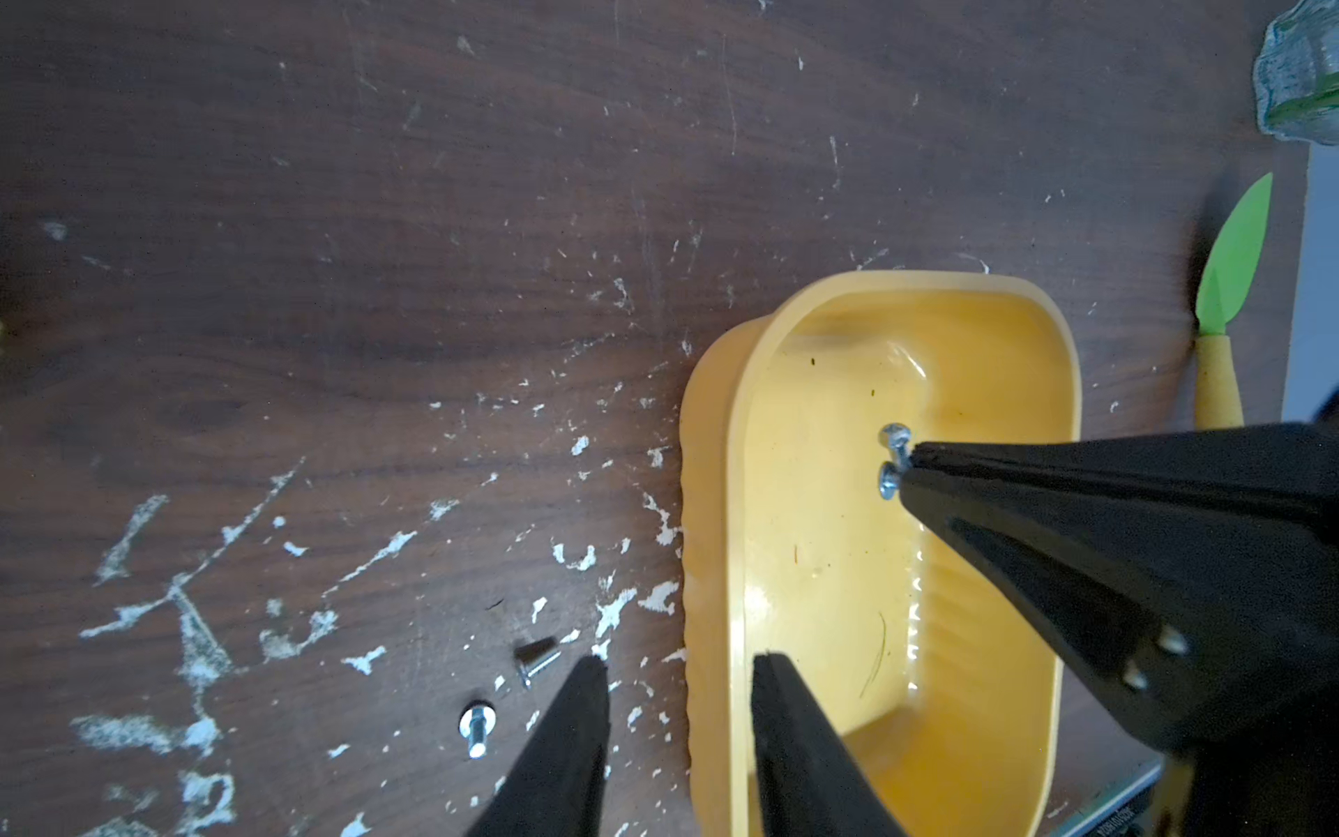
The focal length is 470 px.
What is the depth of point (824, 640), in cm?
23.2
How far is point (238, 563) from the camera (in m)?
0.14
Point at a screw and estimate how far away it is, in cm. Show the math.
Pixel: (476, 722)
Opposite edges: (468, 751), (483, 702)
Apparent size = sqrt((483 - 468)^2 + (751 - 702)^2) = 51 px
True size ≈ 1.8 cm
Depth = focal length * true size / apparent size = 470 * 1.8 / 51 = 16.6 cm
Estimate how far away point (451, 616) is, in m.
0.17
